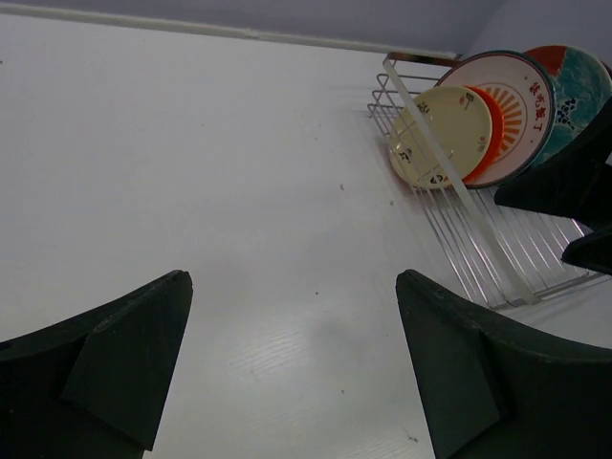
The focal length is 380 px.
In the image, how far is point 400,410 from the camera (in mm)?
397

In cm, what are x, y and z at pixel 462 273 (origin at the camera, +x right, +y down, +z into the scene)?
(21.9, 5.6, 53.1)

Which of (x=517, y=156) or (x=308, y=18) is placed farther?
(x=308, y=18)

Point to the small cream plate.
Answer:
(442, 134)

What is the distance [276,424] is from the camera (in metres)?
0.344

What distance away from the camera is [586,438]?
55 millimetres

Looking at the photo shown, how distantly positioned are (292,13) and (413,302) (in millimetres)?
669

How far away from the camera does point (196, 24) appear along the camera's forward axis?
1.953 ft

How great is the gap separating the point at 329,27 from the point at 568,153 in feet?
1.828

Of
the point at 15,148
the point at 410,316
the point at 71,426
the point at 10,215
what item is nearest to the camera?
the point at 71,426

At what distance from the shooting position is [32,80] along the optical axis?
42.8 centimetres

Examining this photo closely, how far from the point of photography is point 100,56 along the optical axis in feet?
1.589

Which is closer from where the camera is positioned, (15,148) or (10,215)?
(10,215)

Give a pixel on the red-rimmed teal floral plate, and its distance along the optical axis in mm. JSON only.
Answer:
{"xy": [575, 85], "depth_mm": 549}

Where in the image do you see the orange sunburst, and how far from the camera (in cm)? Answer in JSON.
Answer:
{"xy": [516, 97], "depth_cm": 51.8}

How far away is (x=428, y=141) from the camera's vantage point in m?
0.493

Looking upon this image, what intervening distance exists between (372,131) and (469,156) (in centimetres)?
16.5

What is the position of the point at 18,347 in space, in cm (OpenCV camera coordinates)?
(-5.8, 2.3, 7.4)

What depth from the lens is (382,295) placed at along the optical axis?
1.515ft

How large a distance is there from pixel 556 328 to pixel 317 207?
401 mm
